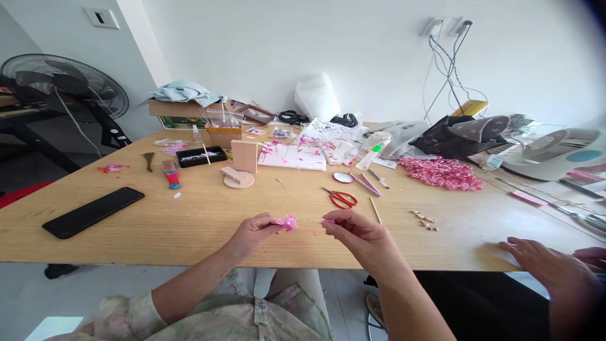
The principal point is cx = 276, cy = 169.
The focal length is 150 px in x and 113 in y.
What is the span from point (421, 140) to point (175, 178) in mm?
1166

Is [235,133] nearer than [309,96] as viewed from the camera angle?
Yes

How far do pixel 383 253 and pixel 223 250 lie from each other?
220 millimetres

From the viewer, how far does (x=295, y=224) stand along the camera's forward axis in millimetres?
269

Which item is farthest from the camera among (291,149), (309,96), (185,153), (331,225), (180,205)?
(309,96)

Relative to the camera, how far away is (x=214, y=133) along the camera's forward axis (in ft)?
1.977

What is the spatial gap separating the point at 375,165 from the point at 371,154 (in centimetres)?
11.8

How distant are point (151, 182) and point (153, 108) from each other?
0.491 meters

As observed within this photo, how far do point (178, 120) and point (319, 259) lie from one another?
0.949 m

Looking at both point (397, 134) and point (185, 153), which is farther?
point (397, 134)

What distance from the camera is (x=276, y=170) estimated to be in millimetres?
538

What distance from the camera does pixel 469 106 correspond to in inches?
33.30

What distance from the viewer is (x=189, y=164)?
52.8 centimetres

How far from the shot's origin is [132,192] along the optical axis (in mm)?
401

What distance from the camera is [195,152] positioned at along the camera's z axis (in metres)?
0.584

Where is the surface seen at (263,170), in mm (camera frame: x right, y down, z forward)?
(-46, 3, 534)

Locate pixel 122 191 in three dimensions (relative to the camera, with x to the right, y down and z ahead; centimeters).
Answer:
(-41.5, 7.9, 40.0)

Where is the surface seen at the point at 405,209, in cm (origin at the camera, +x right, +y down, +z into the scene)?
(38.6, 15.7, 44.4)

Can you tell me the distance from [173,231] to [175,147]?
0.469m

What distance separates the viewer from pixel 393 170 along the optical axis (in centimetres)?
63.1

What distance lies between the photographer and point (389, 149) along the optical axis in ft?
2.406

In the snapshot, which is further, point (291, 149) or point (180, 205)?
point (291, 149)

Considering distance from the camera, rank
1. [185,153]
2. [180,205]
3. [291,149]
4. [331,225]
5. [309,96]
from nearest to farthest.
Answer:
[331,225] < [180,205] < [185,153] < [291,149] < [309,96]
